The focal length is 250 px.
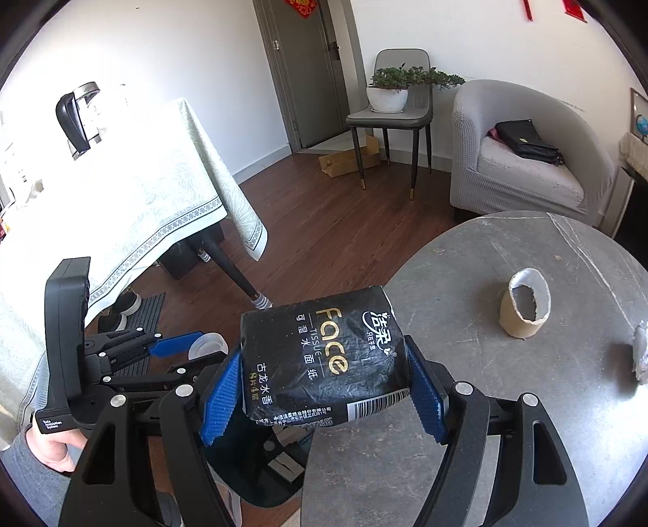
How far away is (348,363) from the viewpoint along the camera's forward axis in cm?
9.4

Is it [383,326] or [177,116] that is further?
[177,116]

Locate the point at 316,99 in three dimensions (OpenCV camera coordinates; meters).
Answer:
(-0.070, -1.681, 1.984)

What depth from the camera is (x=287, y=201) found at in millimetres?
1433

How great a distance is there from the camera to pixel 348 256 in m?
0.995

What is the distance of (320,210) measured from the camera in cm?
129.0

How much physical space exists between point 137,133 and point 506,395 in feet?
1.981

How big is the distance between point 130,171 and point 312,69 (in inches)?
89.97

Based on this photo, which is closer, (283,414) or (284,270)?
(283,414)

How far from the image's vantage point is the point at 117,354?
0.149 meters

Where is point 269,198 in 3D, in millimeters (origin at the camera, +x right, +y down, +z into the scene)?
(-345, -476, 1520)

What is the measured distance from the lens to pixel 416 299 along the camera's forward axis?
173 millimetres

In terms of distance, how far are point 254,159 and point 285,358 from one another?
214.0 centimetres

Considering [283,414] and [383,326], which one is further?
[383,326]

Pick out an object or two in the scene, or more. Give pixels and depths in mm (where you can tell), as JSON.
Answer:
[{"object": "black tissue pack", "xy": [320, 356], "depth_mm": 96}, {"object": "bin", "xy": [258, 465], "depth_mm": 456}, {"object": "crumpled paper", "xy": [639, 353]}, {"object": "grey round table", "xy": [546, 389]}, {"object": "cardboard ring", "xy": [524, 303]}]

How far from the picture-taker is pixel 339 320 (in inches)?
4.16

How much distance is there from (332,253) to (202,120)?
1.425 meters

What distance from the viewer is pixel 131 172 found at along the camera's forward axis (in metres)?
0.337
